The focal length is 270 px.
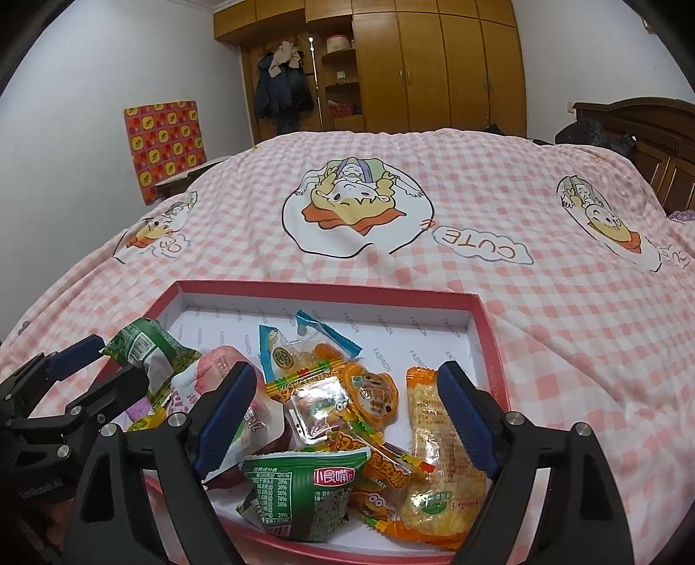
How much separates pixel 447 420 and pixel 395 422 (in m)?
0.033

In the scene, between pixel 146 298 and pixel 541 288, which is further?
pixel 146 298

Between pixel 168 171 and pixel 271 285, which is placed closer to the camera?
pixel 271 285

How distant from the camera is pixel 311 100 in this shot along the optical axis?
2416mm

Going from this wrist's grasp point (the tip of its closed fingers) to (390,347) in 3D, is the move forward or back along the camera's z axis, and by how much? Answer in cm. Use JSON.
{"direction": "forward", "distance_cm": 7.1}

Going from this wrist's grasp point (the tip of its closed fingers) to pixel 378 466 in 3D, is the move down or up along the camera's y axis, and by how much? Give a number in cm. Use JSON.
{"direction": "down", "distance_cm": 4.3}

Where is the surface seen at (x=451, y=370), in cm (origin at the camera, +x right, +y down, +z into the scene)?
(4.5, 3.4, 10.6)

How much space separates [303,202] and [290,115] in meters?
2.793

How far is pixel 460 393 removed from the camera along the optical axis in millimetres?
91

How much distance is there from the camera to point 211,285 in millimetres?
237

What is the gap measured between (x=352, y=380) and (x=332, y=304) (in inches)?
3.23

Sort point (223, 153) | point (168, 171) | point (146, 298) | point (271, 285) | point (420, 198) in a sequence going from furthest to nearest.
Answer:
1. point (223, 153)
2. point (168, 171)
3. point (420, 198)
4. point (146, 298)
5. point (271, 285)

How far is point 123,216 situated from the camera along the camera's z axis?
50.33 inches

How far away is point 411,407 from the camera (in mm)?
144

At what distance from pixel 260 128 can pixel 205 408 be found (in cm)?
352.1

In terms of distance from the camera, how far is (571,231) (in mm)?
333

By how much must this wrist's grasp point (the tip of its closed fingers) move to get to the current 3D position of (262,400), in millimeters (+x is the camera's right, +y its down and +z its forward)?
(-49, 24, 5)

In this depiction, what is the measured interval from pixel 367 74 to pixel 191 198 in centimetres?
216.8

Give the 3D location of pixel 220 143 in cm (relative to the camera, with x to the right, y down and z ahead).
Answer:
(-132.9, -154.8, 224.8)

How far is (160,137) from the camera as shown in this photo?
1448mm

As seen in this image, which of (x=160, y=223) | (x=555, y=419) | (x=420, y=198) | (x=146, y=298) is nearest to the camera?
(x=555, y=419)

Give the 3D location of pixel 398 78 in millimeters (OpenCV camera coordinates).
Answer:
(447, -1918, 1805)

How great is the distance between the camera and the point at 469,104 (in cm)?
183.5

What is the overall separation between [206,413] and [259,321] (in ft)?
0.532

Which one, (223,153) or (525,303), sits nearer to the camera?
(525,303)

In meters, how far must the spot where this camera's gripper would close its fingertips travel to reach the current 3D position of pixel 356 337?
0.083

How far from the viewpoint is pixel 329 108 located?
7.972 ft
